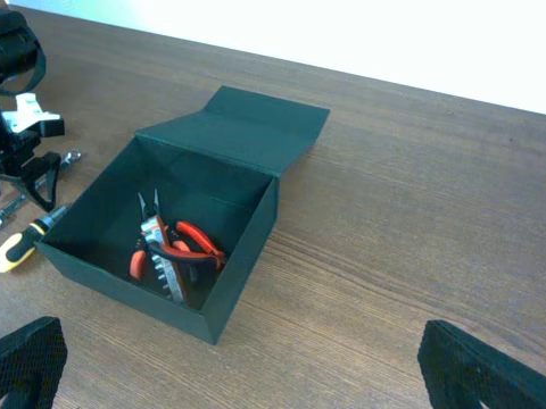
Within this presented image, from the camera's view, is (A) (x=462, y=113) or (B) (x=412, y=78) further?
(B) (x=412, y=78)

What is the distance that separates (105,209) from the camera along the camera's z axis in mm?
448

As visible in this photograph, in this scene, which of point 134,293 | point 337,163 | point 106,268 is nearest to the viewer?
point 134,293

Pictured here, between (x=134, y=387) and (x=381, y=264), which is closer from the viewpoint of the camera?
(x=134, y=387)

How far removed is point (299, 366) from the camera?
371mm

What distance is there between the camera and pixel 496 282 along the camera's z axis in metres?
0.437

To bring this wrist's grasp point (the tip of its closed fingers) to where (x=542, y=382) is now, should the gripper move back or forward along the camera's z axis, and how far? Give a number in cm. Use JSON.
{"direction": "back", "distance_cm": 2.8}

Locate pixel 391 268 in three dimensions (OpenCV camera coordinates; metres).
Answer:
(0.138, 0.075, 0.444)

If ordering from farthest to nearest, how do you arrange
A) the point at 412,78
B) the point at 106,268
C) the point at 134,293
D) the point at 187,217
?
the point at 412,78, the point at 187,217, the point at 106,268, the point at 134,293

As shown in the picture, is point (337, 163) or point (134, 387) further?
point (337, 163)

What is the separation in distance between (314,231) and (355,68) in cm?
37.2

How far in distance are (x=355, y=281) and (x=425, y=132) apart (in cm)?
29.6

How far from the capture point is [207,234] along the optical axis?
1.525 feet

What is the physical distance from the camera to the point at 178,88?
2.186 feet

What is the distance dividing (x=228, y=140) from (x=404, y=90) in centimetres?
35.2

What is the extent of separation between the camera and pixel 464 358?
80 millimetres

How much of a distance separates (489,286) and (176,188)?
1.317ft

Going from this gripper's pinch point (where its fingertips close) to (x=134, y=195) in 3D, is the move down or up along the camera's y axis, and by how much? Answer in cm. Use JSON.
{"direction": "up", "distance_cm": 4.6}

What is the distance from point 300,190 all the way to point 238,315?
197 millimetres

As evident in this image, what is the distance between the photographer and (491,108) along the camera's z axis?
0.636 meters

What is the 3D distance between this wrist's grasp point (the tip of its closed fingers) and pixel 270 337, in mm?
312

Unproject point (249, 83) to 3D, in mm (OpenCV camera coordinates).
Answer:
(-44, -222, 675)

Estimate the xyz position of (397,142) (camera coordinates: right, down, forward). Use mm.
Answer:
(189, -95, 582)

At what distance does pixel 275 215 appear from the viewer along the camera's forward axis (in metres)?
0.473

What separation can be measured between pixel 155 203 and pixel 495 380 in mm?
466

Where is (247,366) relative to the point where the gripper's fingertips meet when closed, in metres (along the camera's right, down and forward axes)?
(-0.018, 0.128, 0.275)

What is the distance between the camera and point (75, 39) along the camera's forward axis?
0.783 meters
